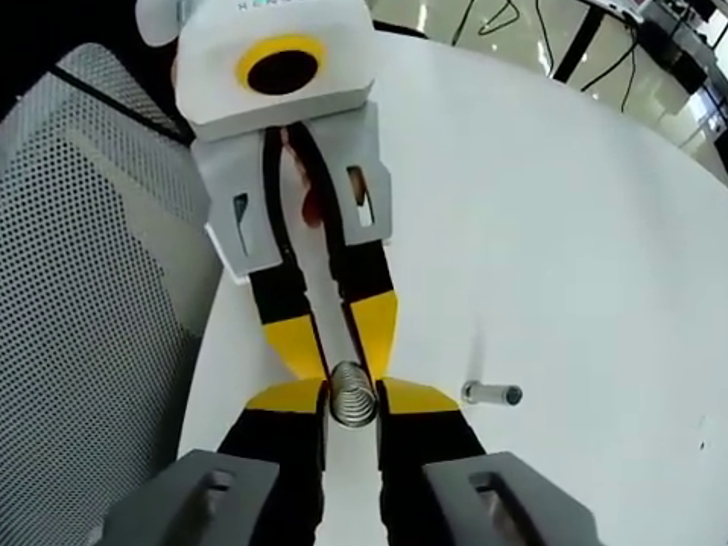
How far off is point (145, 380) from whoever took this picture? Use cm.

18.1cm

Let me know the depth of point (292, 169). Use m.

0.250m

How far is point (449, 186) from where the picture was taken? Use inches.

10.1in

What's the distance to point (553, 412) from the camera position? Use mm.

203mm

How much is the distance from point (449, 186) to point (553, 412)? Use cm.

20.5cm

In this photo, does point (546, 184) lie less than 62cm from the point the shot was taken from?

Yes

